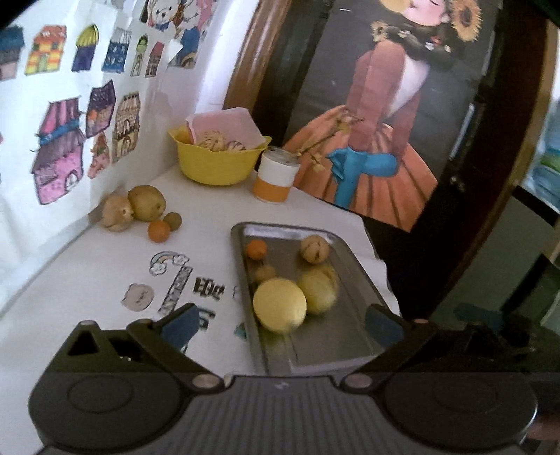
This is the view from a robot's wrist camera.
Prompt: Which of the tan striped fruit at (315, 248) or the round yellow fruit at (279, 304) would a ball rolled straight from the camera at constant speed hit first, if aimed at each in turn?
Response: The round yellow fruit

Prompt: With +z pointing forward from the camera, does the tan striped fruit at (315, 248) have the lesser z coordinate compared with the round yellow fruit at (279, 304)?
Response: No

